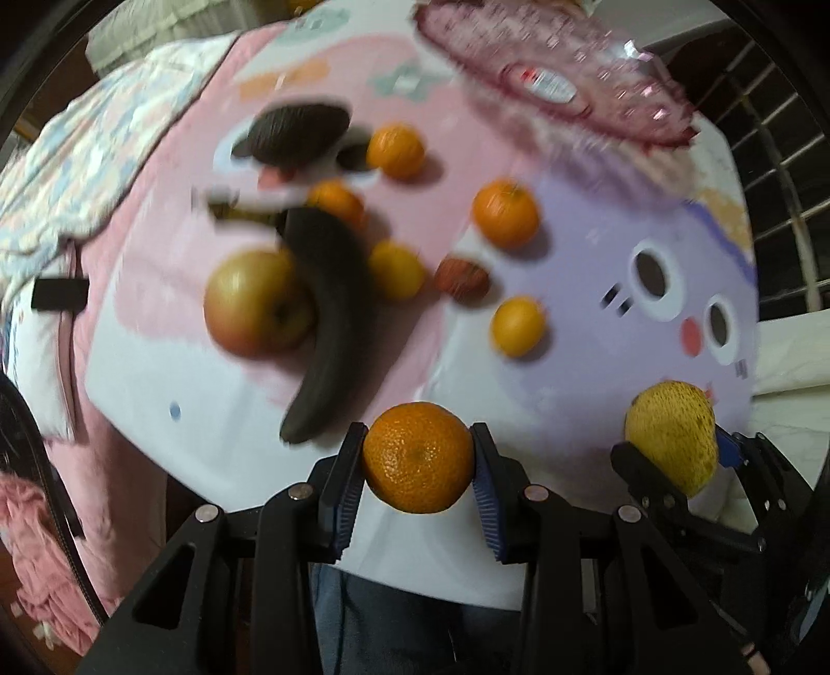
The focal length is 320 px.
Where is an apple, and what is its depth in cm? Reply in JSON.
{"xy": [254, 307], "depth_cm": 13.1}
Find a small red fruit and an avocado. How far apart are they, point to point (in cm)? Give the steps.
Small red fruit: at (462, 278), depth ≈ 16.3 cm
Avocado: at (296, 130), depth ≈ 15.8 cm
Offset across the image ≈ 14.4 cm
Depth offset = 16.3 - 15.8 = 0.5 cm
Distance = sqrt(offset across the image^2 + depth offset^2) = sqrt(14.4^2 + 0.5^2) = 14.4 cm
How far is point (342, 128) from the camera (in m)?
0.187
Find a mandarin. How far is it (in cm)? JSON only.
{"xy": [418, 457], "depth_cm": 9.4}
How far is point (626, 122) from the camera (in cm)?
19.1
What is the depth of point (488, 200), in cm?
15.8
